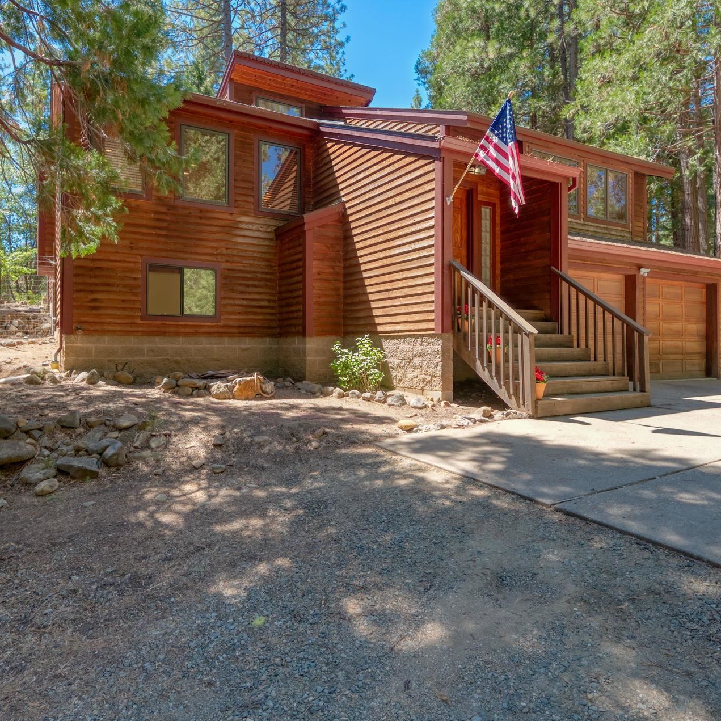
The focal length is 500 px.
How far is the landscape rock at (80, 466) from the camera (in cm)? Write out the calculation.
Edges: (55, 467), (99, 467)
Physical size ≈ 37.2 cm
Size in pixels = 99 - 55 = 44 px
Distance = focal length · physical size / size in pixels = 500 · 37.2 / 44 = 422.7 cm
